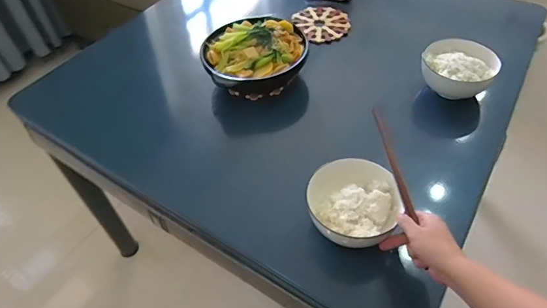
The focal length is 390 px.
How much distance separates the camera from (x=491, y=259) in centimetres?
149.3

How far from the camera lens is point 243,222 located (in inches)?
36.85

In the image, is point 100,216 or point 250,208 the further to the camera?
point 100,216

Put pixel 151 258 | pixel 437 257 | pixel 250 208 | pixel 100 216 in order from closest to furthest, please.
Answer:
1. pixel 437 257
2. pixel 250 208
3. pixel 100 216
4. pixel 151 258

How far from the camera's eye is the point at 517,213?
4.947ft

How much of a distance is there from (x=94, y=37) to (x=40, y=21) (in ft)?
1.116

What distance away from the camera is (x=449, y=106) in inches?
34.22

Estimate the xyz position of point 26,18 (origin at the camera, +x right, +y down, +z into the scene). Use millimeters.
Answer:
(-1337, -734, 2080)

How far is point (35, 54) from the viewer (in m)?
2.192

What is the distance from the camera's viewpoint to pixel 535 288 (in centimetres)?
145.5

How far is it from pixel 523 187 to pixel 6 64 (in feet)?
8.327

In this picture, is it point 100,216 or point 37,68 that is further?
point 37,68

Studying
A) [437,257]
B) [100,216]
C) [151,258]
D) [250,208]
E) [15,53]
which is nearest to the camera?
[437,257]

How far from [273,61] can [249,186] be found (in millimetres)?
299

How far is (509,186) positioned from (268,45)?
1161 mm

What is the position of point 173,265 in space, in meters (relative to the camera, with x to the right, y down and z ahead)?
(-0.387, 0.430, 1.521)

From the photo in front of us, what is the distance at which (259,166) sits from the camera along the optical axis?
0.920 m

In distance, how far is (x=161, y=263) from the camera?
1.527 meters

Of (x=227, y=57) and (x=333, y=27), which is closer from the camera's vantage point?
(x=227, y=57)

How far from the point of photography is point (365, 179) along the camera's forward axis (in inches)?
25.27

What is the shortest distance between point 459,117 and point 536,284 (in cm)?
96.8

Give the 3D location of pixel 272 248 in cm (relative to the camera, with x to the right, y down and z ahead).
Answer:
(-0.3, 21.7, 90.5)

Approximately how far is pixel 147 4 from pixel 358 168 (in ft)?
5.107
